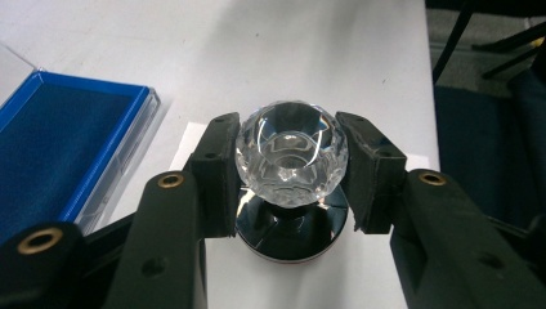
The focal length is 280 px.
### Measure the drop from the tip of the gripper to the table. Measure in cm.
5.3 cm

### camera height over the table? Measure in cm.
14.4 cm

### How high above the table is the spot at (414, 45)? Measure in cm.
0.0 cm

